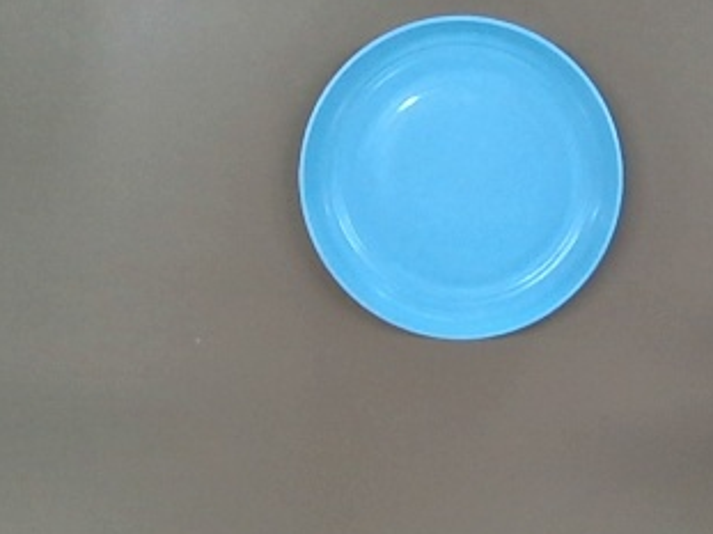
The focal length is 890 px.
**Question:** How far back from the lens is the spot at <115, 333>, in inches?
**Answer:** Close to 24.6 inches.

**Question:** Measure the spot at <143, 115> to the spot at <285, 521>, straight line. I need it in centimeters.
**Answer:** I'd say 29.1 centimeters.

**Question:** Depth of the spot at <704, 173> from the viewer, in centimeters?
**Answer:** Roughly 54.2 centimeters from the viewpoint.

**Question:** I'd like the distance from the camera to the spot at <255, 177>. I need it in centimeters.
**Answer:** The camera is 58.9 centimeters from the spot at <255, 177>.

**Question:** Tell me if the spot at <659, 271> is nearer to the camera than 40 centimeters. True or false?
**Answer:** False

